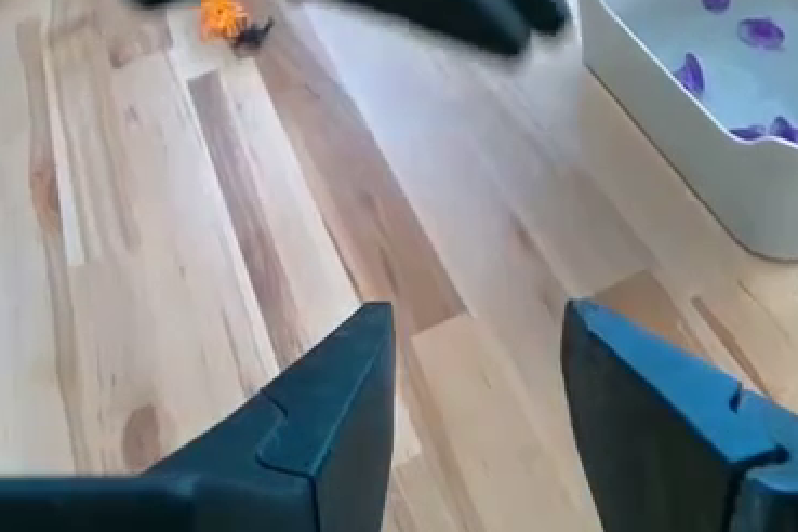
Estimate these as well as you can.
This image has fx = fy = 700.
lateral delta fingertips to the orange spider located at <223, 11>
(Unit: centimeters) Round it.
left 15 centimeters
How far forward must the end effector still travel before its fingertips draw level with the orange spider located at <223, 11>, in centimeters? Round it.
40 centimeters
